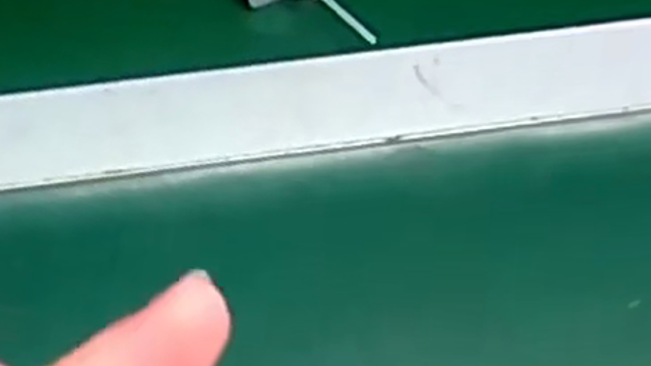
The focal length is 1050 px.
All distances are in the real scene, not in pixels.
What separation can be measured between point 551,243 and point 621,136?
60mm

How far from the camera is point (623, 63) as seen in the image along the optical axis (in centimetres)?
47.3

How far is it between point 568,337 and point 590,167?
74 mm

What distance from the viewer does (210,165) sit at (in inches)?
16.25

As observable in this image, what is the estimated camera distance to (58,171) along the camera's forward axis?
408 millimetres

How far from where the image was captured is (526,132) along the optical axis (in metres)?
0.437

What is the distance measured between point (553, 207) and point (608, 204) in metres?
0.022

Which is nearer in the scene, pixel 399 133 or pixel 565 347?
pixel 565 347

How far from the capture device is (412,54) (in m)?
0.459

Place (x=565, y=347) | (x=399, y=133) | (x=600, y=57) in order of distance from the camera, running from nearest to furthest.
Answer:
(x=565, y=347)
(x=399, y=133)
(x=600, y=57)

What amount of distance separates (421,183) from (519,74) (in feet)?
0.265

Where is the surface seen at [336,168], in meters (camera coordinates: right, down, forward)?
(0.004, -0.006, 0.412)

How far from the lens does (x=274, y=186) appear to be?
40.2cm

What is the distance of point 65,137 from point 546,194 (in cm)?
19.1

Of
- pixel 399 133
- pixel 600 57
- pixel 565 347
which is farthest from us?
pixel 600 57

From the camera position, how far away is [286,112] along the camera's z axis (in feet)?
1.403

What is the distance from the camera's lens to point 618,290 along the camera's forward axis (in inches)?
15.89

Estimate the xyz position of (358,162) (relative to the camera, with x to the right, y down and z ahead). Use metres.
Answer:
(0.013, -0.008, 0.414)

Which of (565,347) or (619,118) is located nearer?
(565,347)

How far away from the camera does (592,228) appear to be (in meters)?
0.416

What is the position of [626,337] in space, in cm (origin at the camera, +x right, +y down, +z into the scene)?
(10.9, 5.7, 39.4)

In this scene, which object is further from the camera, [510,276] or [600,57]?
[600,57]
